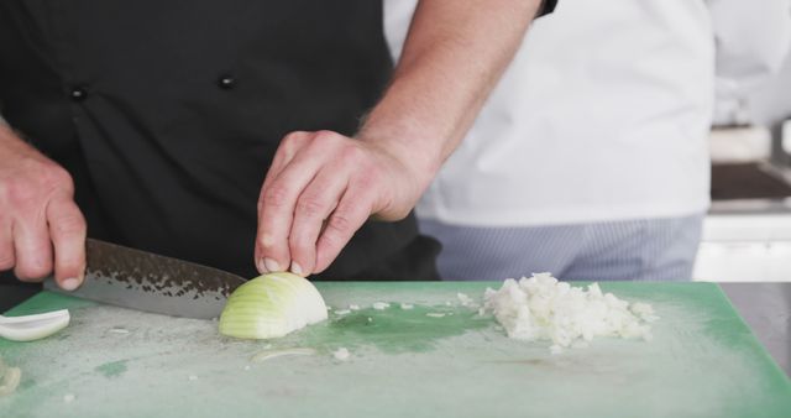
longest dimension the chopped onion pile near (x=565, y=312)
0.13 m.
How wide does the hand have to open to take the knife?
0.05 m.
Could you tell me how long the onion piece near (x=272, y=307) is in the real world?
0.08 m.
